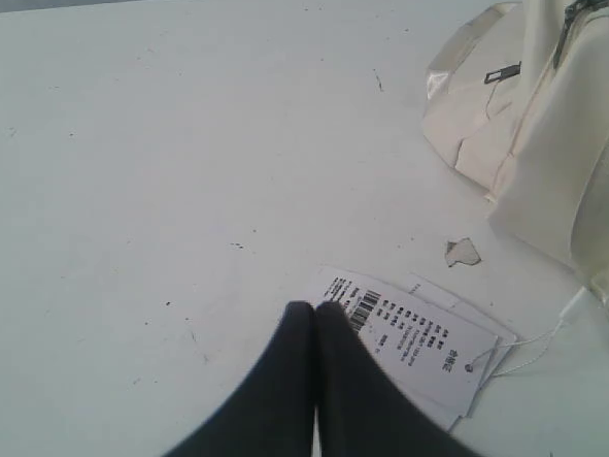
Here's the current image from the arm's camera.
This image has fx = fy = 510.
For the surface at (418, 453) versus the surface at (147, 405), the deeper object is the surface at (147, 405).
Between the surface at (66, 205) and the surface at (243, 24), the greater distance from the camera belongs to the surface at (243, 24).
The camera is separated from the surface at (113, 410) by 24.5 cm.
Along the viewing axis, the surface at (74, 5) lies beyond the surface at (557, 456) by 43.9 cm.
The segment joining the surface at (557, 456) and the surface at (113, 410) has a length of 19.6 cm.
